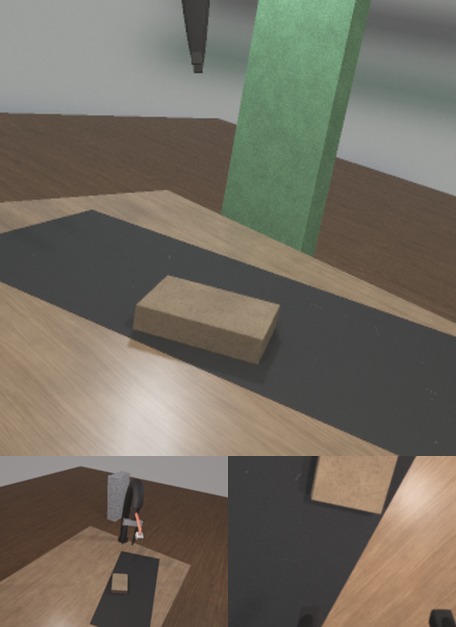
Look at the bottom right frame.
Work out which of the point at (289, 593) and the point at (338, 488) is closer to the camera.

the point at (338, 488)

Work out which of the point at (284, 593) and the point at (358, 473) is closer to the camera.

the point at (358, 473)

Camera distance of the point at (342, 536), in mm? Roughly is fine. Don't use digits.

four hundred ten millimetres

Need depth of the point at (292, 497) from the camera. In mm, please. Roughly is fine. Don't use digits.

three hundred seventy-eight millimetres

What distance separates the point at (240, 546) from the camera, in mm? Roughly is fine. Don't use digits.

three hundred ninety-three millimetres

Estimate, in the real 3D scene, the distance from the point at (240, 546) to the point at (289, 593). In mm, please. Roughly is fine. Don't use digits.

one hundred six millimetres

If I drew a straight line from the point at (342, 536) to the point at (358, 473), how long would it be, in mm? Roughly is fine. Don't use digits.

one hundred five millimetres

